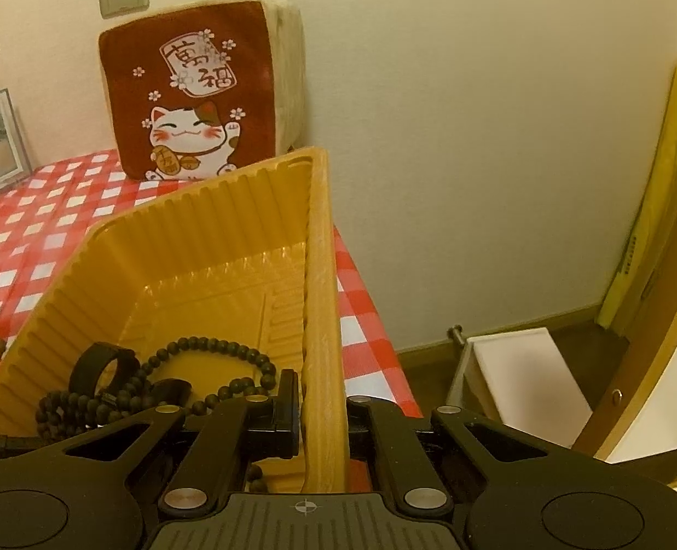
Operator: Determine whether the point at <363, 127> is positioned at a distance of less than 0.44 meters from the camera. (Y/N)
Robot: N.
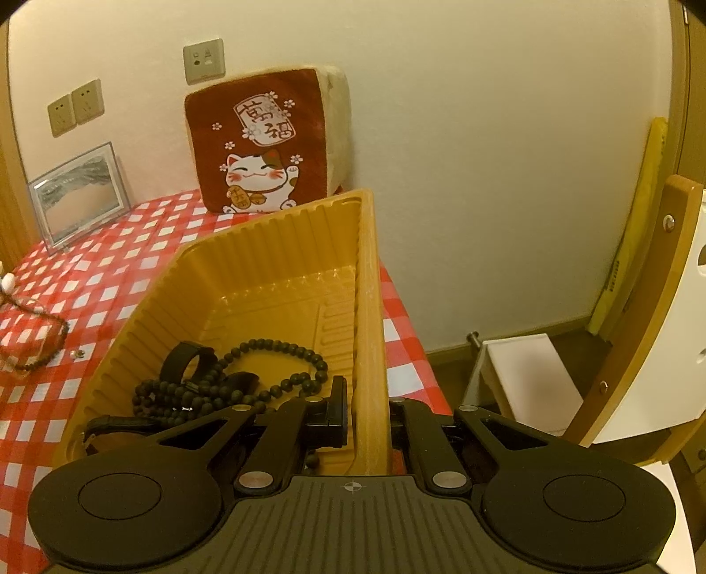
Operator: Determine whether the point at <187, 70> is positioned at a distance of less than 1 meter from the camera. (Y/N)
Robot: Y.
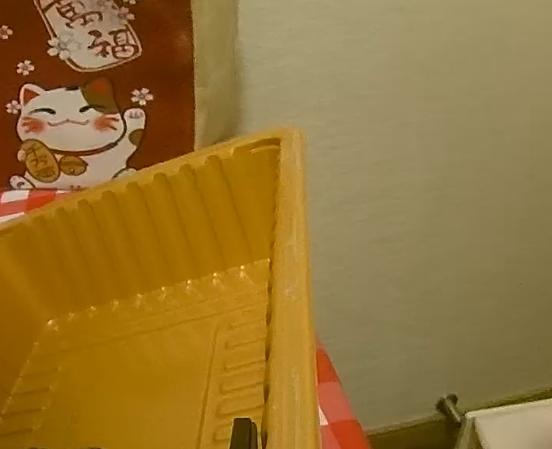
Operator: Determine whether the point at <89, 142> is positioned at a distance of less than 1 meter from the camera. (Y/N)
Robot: Y.
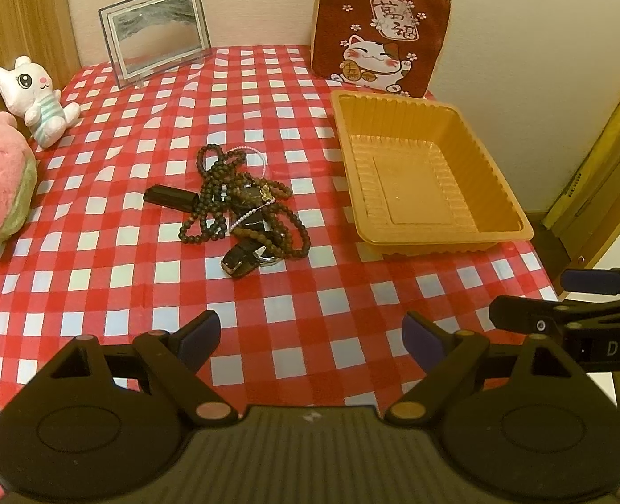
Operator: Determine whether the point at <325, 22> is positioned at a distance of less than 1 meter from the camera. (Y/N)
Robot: Y.
